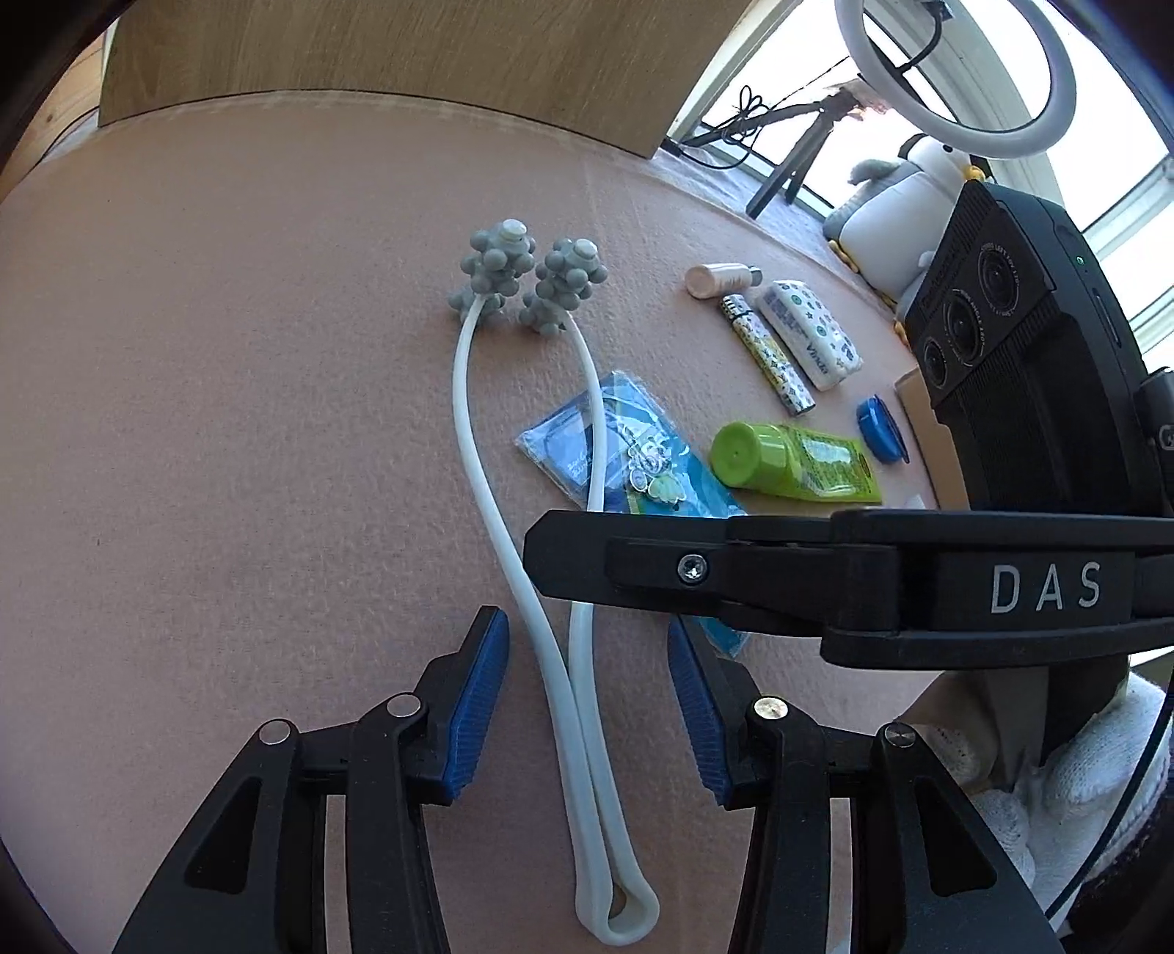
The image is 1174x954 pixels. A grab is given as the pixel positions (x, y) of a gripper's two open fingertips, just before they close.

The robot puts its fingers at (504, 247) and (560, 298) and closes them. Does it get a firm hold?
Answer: No

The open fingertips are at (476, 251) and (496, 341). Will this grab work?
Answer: Yes

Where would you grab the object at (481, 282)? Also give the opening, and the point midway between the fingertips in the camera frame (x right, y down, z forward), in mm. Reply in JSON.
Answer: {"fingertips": [[440, 269], [500, 327]], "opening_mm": 35, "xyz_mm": [-43, -73, 146]}

